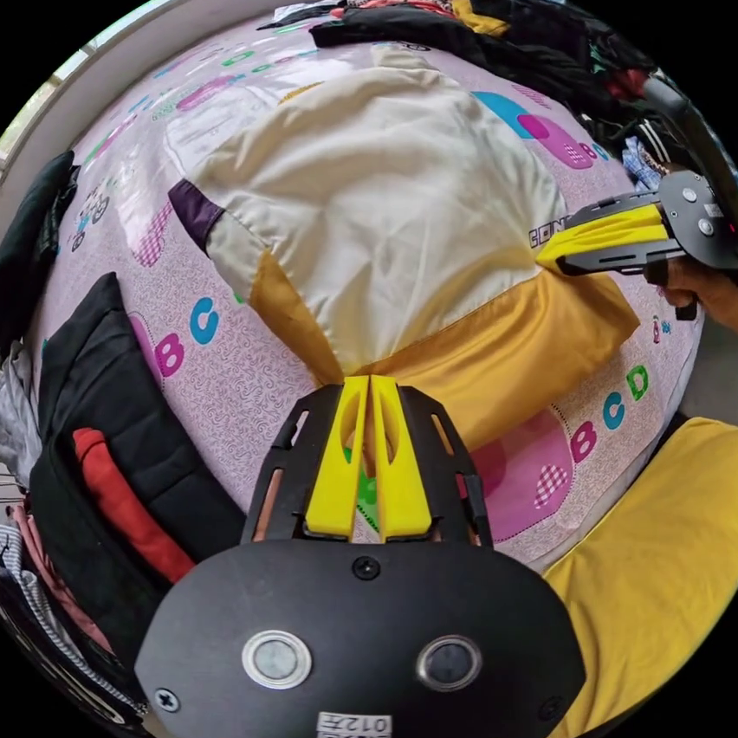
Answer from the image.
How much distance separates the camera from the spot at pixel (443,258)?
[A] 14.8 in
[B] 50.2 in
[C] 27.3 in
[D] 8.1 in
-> [D]
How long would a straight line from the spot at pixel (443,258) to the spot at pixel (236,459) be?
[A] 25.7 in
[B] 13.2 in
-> [B]
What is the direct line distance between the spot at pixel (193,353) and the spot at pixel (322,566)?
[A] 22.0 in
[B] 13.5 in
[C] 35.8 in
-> [B]
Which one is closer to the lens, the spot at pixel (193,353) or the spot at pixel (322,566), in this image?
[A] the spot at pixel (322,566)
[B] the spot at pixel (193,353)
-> [A]
